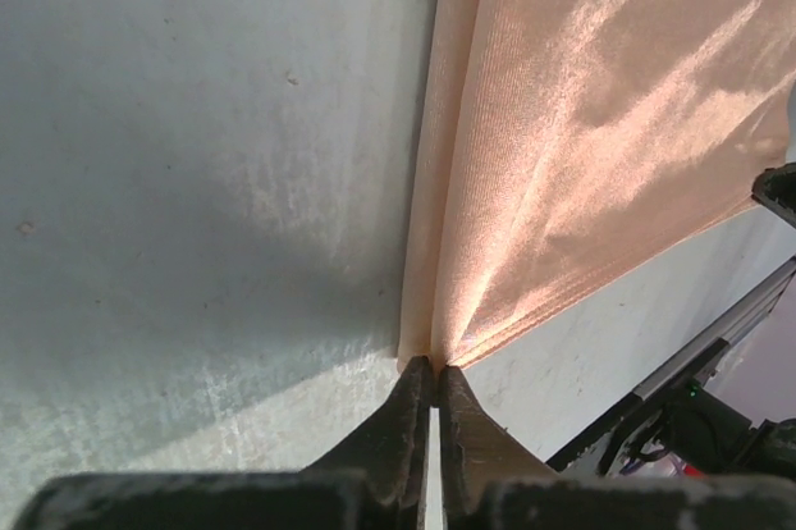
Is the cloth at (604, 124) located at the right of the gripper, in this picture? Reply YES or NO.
YES
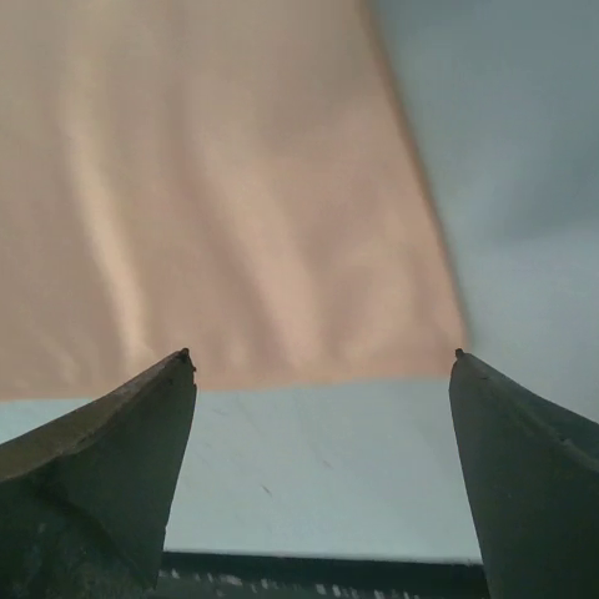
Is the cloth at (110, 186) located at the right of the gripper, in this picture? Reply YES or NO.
NO
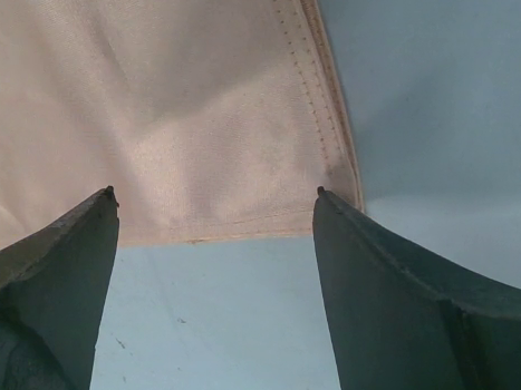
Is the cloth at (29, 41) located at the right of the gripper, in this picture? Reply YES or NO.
NO
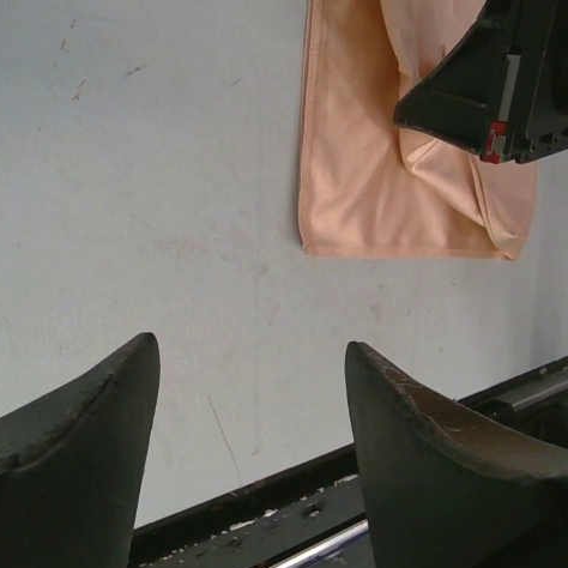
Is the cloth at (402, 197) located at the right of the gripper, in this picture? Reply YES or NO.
YES
